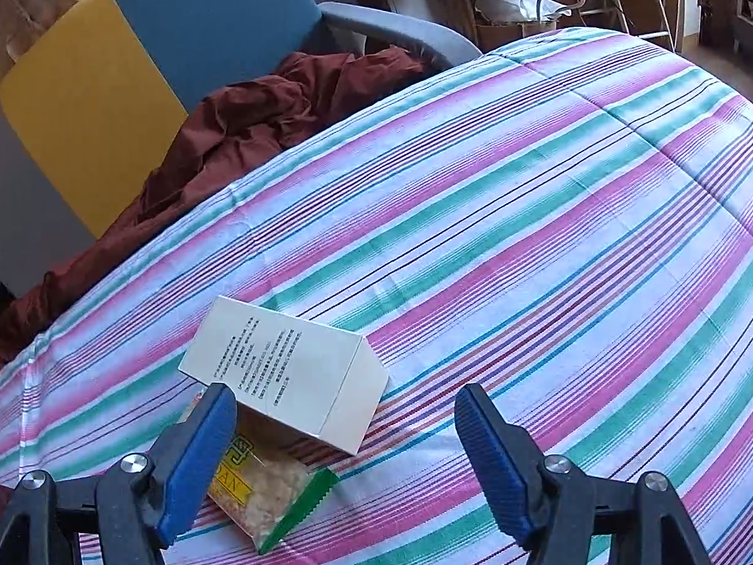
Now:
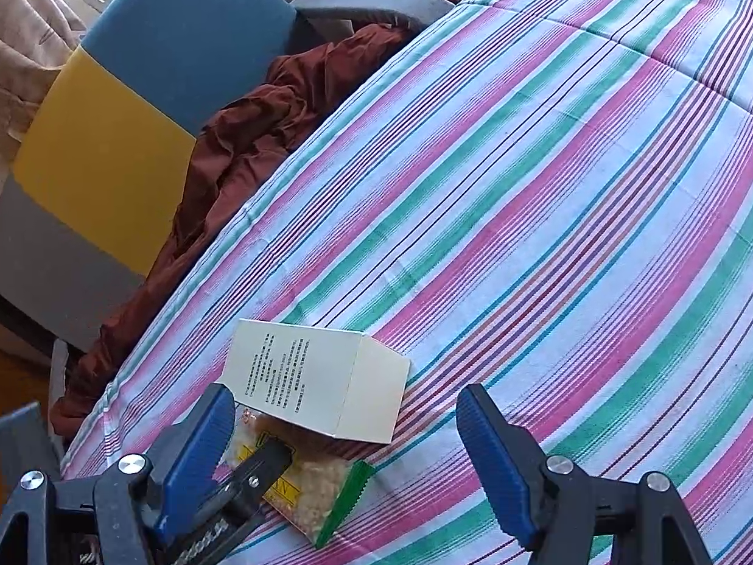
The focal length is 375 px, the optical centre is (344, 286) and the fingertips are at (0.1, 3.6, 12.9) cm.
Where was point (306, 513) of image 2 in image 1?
[255, 515]
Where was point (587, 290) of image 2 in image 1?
[571, 341]
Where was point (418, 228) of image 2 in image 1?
[416, 250]
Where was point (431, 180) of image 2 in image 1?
[437, 208]
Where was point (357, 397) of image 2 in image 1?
[344, 400]
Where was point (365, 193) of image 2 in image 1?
[366, 204]
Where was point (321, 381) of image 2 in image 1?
[309, 377]
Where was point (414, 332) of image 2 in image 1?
[397, 349]
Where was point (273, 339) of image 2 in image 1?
[257, 324]
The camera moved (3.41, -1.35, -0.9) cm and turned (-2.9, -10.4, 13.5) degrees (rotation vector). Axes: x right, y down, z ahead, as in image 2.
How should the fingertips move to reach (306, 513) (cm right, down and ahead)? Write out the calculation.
In image 1: (255, 515)
Lens distortion: large, but it has little effect on this depth
Without the rotation = (255, 515) rotated by (2.9, 10.4, -13.5) degrees = (376, 493)
Disparity in x = 376 - 306 = 70 px
Pixels from centre = 376 - 344 = 32 px
Depth = (focal length * move right - pixels from centre * move ahead) / disparity = (375 * 3.41 - 32 * (-0.9)) / 70 = (1278.75 - (-28.8)) / 70 = 1307.55 / 70 = 18.7 cm
Right of the camera ~ -2.2 cm
Down from the camera ~ 13.1 cm
From the fingertips = (right, down, depth) - fingertips = (-2.2, 13.1, 18.7) - (0.1, 3.6, 12.9) = (-2.3, 9.5, 5.8) cm
Is that point where the fingertips would close? no
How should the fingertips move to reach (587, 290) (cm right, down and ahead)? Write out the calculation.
In image 1: (571, 341)
Lens distortion: large, but it has little effect on this depth
Without the rotation = (571, 341) rotated by (2.9, 10.4, -13.5) degrees = (681, 258)
Disparity in x = 681 - 587 = 94 px
Pixels from centre = 681 - 344 = 337 px
Depth = (focal length * move right - pixels from centre * move ahead) / disparity = (375 * 3.41 - 337 * (-0.9)) / 94 = (1278.75 - (-303.3)) / 94 = 1582.05 / 94 = 16.8 cm
Right of the camera ~ 12.8 cm
Down from the camera ~ 0.2 cm
From the fingertips = (right, down, depth) - fingertips = (12.8, 0.2, 16.8) - (0.1, 3.6, 12.9) = (12.7, -3.4, 3.9) cm
Is that point where the fingertips would close? no
